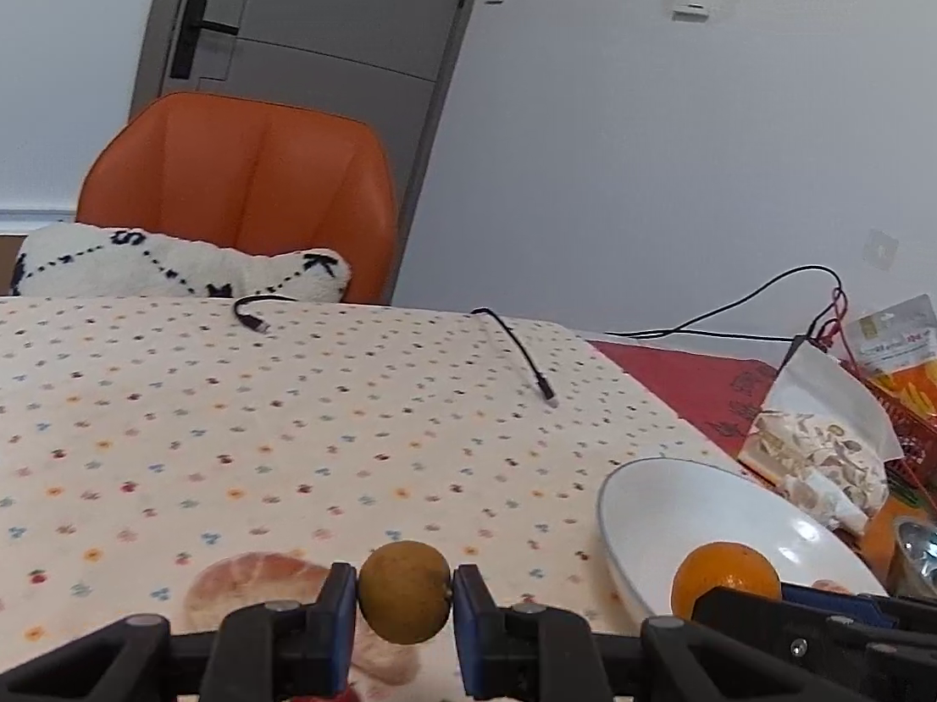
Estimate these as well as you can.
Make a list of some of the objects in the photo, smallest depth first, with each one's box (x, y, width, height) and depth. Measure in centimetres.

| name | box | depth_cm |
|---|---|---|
| white plate | [597, 458, 287, 160] | 33.7 |
| white patterned pillow | [11, 223, 340, 79] | 71.4 |
| orange leather chair | [76, 92, 320, 211] | 87.1 |

